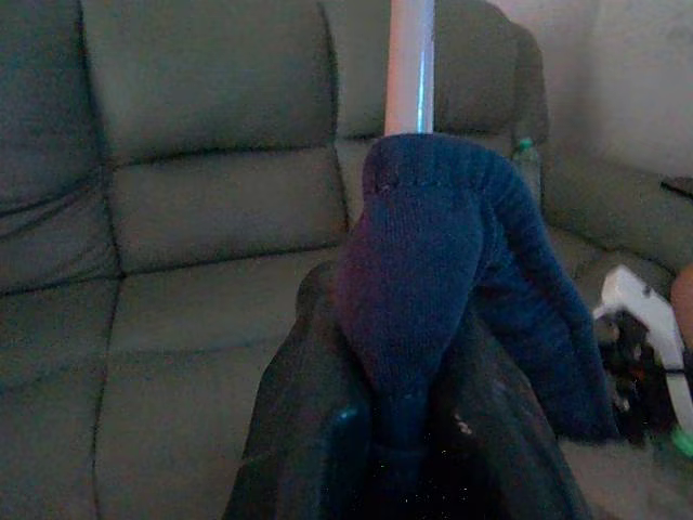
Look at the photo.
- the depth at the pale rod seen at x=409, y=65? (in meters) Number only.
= 0.087
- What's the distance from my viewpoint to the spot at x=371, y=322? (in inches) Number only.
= 2.4
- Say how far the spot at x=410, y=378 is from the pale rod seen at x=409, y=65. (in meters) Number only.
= 0.062
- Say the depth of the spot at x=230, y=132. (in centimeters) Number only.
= 88.8
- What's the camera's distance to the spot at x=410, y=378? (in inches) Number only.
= 2.4
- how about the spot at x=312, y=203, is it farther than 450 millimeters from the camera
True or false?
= True
